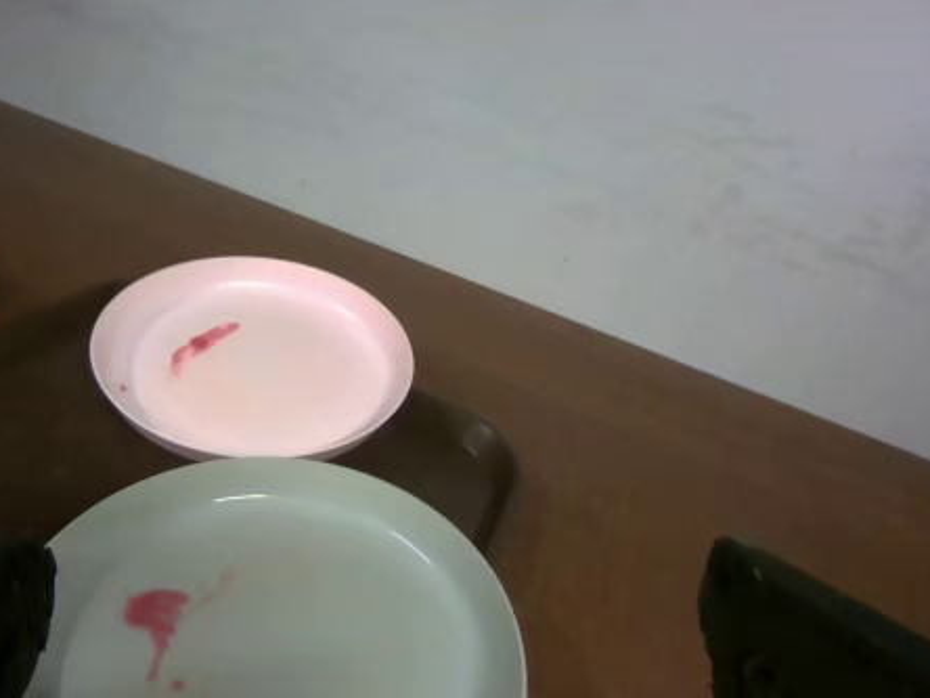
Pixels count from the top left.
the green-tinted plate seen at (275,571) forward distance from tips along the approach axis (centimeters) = 15.4
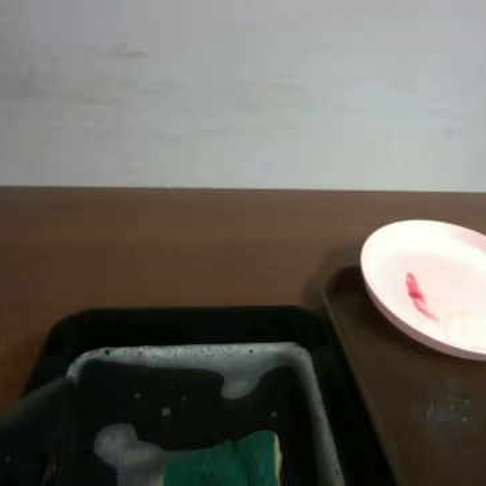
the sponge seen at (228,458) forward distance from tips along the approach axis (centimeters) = 9.3
